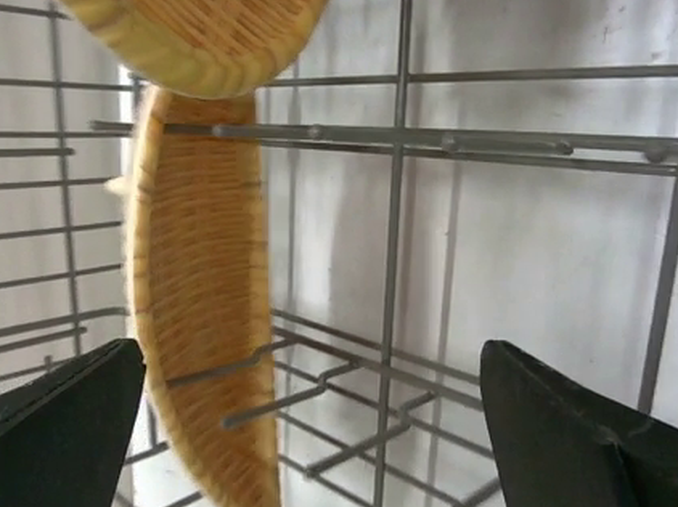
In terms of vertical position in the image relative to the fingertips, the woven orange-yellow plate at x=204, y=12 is further up.
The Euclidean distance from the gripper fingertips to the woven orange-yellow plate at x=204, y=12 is 10.5 centimetres.
